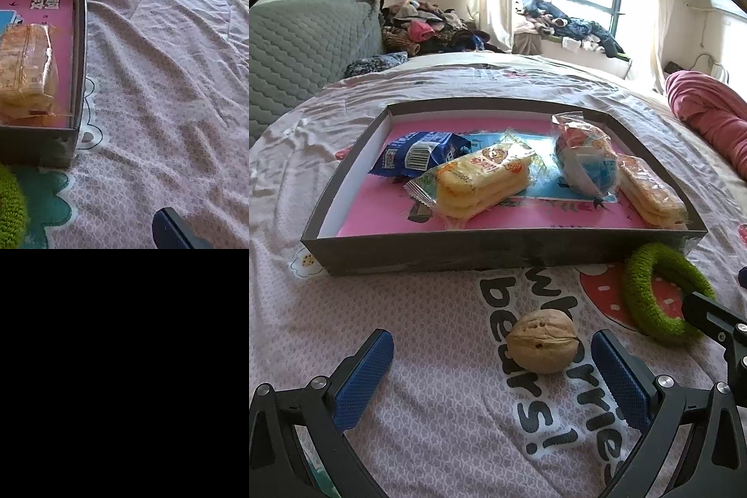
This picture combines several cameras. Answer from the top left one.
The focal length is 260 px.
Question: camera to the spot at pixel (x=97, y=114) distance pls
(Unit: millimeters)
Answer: Somewhere near 180 millimeters.

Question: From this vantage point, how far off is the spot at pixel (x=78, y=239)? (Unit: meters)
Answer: 0.122 meters from the camera.

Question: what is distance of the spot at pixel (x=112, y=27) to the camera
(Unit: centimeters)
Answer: 24.8 centimeters.

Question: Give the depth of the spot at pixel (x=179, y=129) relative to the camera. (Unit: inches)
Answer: Looks like 7.2 inches.

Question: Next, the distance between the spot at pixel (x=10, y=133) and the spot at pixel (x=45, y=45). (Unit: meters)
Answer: approx 0.073 meters

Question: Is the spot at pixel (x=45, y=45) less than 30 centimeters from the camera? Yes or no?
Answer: yes

